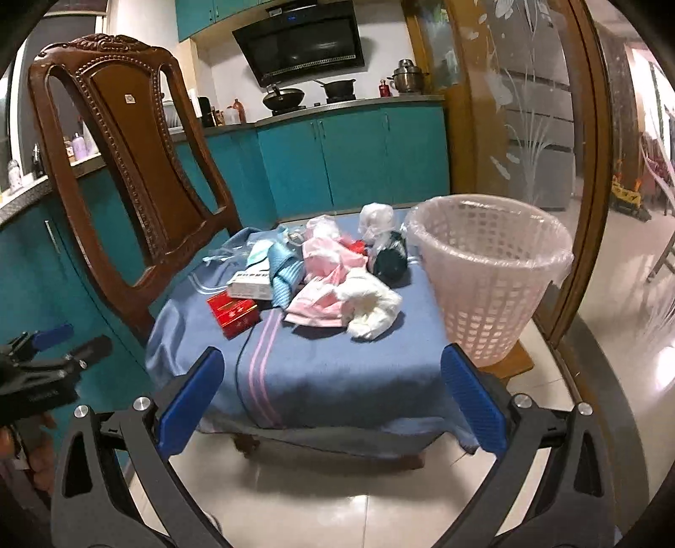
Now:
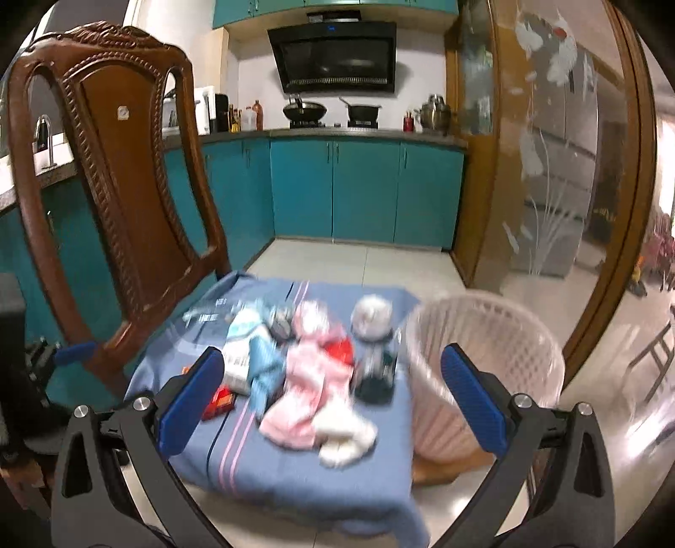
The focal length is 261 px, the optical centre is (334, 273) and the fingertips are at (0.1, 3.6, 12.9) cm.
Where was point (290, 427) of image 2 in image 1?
[314, 302]
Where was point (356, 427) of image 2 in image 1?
[379, 285]
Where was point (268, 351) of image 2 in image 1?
[285, 250]
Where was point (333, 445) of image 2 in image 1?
[361, 315]
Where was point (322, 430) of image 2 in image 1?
[347, 295]
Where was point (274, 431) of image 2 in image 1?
[300, 316]
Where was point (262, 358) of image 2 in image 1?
[280, 254]
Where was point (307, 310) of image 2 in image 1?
[316, 222]
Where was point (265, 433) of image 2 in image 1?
[292, 321]
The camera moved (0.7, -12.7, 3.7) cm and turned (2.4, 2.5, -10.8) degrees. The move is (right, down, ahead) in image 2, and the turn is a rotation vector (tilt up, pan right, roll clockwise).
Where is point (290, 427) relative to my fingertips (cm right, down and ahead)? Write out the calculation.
Match in image 1: (314, 302)
Lens distortion: too large to triangulate
Estimated depth ~ 24.4 cm
Right of the camera ~ -4.8 cm
Down from the camera ~ 16.7 cm
From the fingertips = (right, down, depth) - fingertips = (-4.8, 16.7, 24.4) - (0.1, 3.6, 12.9) = (-4.9, 13.1, 11.5) cm
Is that point where the fingertips would close? no
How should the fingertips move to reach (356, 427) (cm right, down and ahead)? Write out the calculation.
Match in image 1: (379, 285)
Lens distortion: too large to triangulate
Estimated depth ~ 23.4 cm
Right of the camera ~ 2.3 cm
Down from the camera ~ 15.8 cm
From the fingertips = (right, down, depth) - fingertips = (2.3, 15.8, 23.4) - (0.1, 3.6, 12.9) = (2.2, 12.2, 10.5) cm
Is that point where the fingertips would close? no
